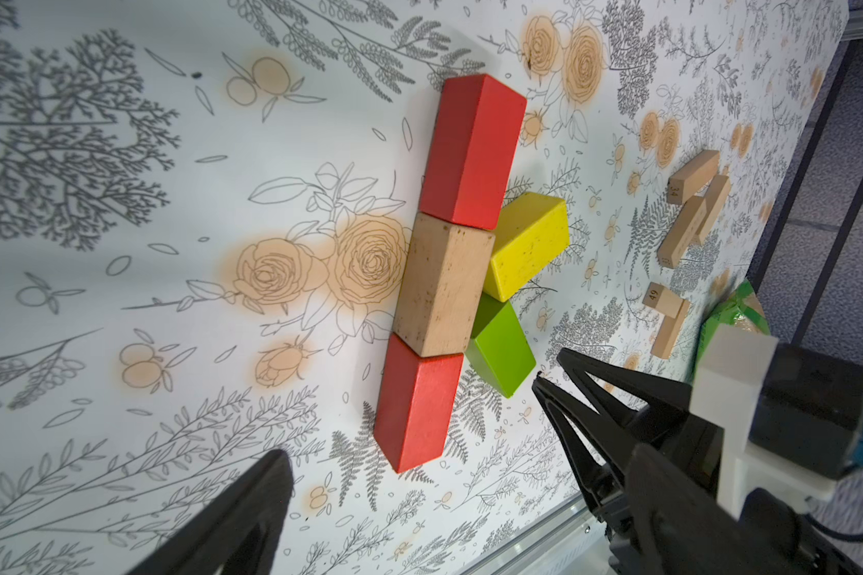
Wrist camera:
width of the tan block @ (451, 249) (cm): 3.8
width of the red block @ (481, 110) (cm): 3.8
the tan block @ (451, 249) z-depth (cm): 15.2
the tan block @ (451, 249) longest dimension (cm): 5.9
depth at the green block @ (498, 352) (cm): 19.4
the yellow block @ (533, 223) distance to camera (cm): 18.3
